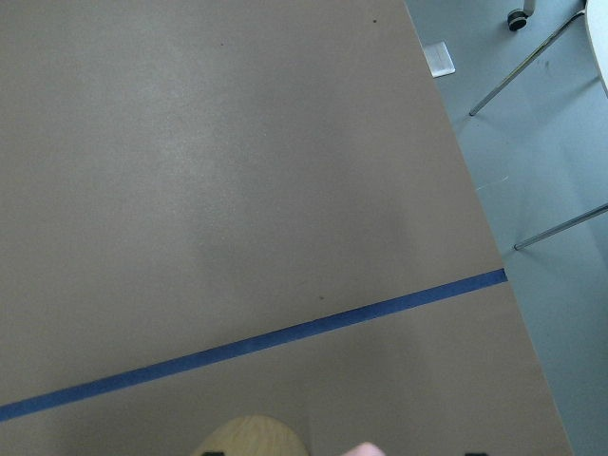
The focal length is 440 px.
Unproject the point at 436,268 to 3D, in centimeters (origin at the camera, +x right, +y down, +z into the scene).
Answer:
(10.0, 3.2, 33.3)

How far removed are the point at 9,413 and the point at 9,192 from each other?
6.29 inches

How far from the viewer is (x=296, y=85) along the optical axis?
363mm

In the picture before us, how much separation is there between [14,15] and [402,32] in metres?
0.330

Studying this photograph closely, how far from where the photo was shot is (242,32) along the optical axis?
1.224ft

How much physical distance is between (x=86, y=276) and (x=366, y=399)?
220 mm

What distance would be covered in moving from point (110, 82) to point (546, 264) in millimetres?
1277

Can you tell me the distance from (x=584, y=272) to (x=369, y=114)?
3.956ft

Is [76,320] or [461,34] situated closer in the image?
[76,320]

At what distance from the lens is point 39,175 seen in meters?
0.338

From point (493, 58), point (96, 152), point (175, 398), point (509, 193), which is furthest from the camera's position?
point (493, 58)

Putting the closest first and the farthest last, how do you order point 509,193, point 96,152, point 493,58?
1. point 96,152
2. point 509,193
3. point 493,58

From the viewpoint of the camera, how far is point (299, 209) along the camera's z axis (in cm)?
33.9

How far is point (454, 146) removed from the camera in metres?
0.357

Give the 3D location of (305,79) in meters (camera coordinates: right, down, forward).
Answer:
(0.000, -0.122, 0.365)

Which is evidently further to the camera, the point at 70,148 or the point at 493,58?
the point at 493,58

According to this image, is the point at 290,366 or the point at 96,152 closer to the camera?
the point at 290,366

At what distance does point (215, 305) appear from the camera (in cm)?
32.0

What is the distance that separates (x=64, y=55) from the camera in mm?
362

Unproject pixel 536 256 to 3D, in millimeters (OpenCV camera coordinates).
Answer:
(673, 86, 1279)

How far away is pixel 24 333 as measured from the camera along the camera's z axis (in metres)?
0.311

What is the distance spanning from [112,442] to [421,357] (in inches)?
8.71

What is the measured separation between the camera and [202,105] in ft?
1.169
